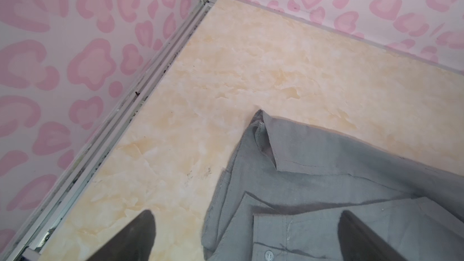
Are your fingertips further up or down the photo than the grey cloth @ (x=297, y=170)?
The fingertips are further down in the photo.

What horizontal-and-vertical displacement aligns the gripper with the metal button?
The move is 36 millimeters to the right and 193 millimeters down.

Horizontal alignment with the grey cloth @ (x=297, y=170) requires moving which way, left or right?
The answer is right.

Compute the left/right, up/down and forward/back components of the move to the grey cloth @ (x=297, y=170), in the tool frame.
In the end effector's own frame, reaching the grey cloth @ (x=297, y=170) takes a move of 92 millimeters to the right, 134 millimeters down and 181 millimeters forward.

